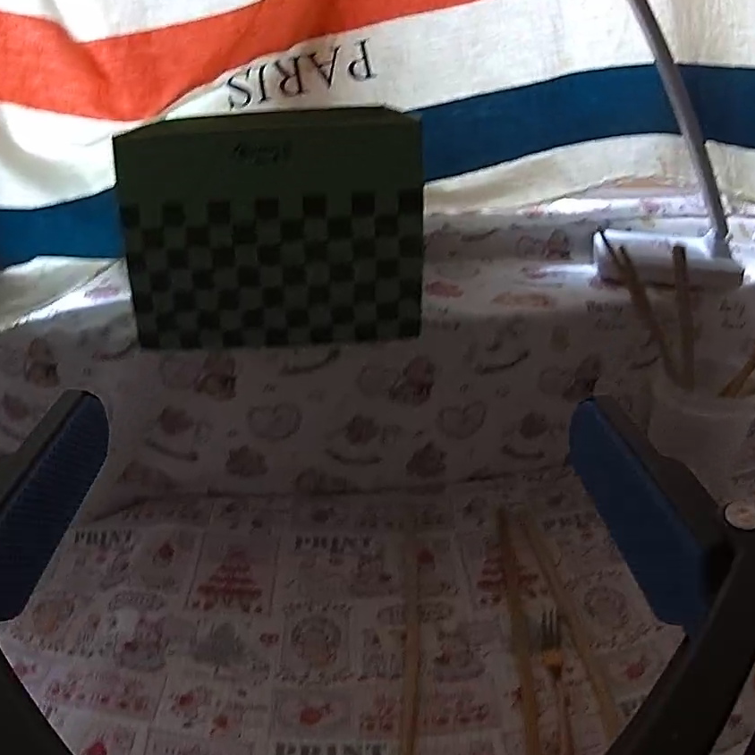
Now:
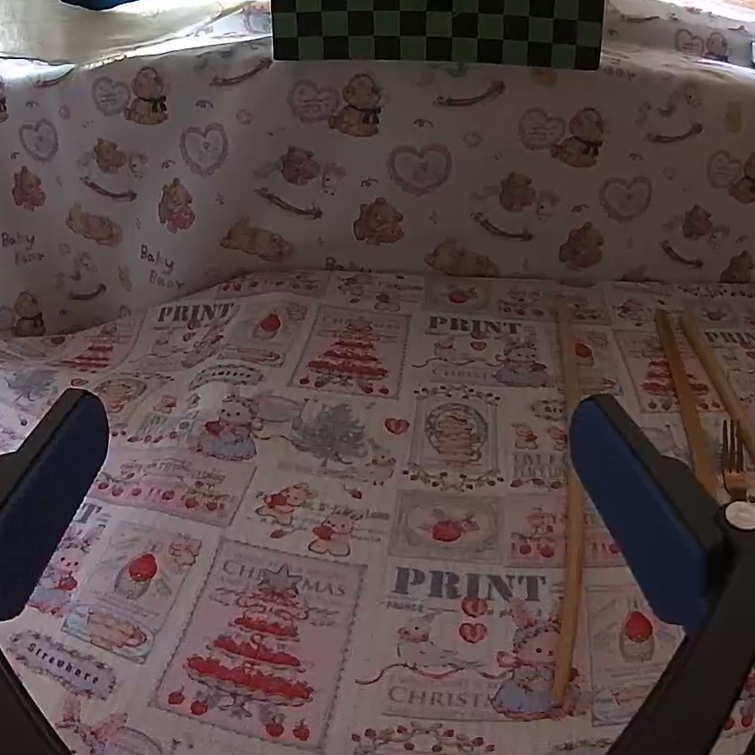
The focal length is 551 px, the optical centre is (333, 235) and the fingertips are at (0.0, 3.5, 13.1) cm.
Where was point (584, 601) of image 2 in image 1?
out of view
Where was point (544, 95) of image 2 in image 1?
[377, 354]
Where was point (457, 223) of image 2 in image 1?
[313, 457]
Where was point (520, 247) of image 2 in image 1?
[371, 468]
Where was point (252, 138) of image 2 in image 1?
[133, 401]
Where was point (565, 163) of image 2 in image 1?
[402, 403]
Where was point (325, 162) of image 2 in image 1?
[196, 417]
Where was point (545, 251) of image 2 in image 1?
[393, 469]
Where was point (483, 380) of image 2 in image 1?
[339, 594]
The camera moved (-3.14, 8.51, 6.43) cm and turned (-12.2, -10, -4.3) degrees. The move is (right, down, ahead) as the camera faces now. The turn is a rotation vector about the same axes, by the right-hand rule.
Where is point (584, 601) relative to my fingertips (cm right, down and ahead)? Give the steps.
Same point in image 1: out of view, so can't triangulate
Estimated depth ≈ 14.4 cm
Right of the camera ≈ 8.6 cm
Down from the camera ≈ 12.6 cm
From the fingertips = (right, down, depth) - fingertips = (8.6, 12.6, 14.4) - (0.0, 3.5, 13.1) = (8.6, 9.1, 1.3) cm
Between the fingers? no
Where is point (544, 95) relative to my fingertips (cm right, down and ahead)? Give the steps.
Same point in image 1: (377, 354)
Lens distortion: too large to triangulate
Estimated depth ≈ 28.6 cm
Right of the camera ≈ 11.8 cm
Down from the camera ≈ -7.9 cm
From the fingertips = (right, down, depth) - fingertips = (11.8, -7.9, 28.6) - (0.0, 3.5, 13.1) = (11.8, -11.4, 15.5) cm
Between the fingers? no
